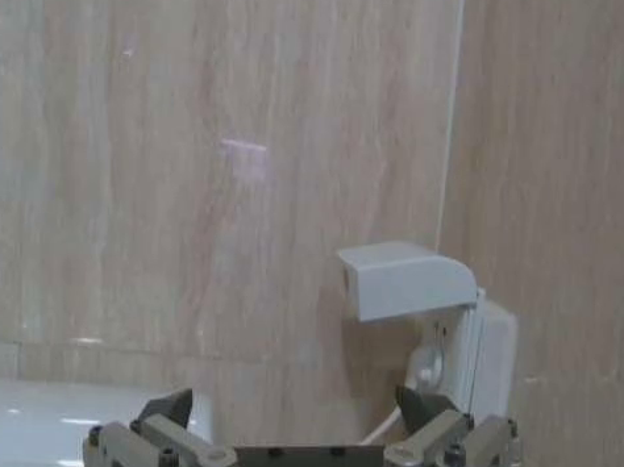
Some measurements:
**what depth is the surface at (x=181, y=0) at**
approximately 17.7 inches

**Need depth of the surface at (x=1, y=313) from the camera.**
approximately 16.2 inches

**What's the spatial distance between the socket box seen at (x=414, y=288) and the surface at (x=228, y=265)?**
approximately 7.6 inches

